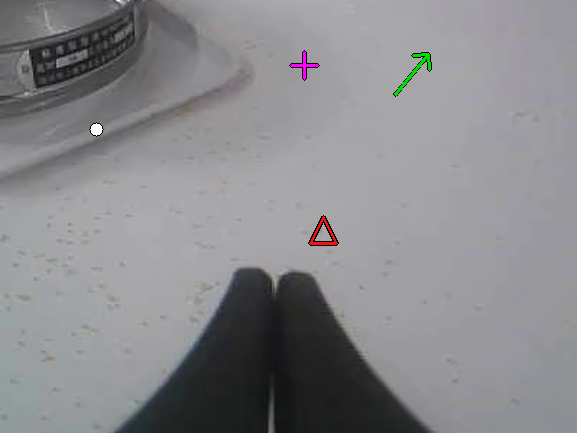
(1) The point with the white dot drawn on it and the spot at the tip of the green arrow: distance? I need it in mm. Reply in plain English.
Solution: Best guess: 232 millimetres.
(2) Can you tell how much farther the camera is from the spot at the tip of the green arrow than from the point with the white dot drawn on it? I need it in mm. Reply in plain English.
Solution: The spot at the tip of the green arrow sits 76 millimetres further back.
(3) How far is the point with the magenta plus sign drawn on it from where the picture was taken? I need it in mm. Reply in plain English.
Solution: The depth is 474 millimetres.
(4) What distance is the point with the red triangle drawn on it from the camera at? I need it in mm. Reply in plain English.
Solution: The camera is 360 millimetres from the point with the red triangle drawn on it.
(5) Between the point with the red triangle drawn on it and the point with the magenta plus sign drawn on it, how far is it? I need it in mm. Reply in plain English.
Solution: Best guess: 157 millimetres.
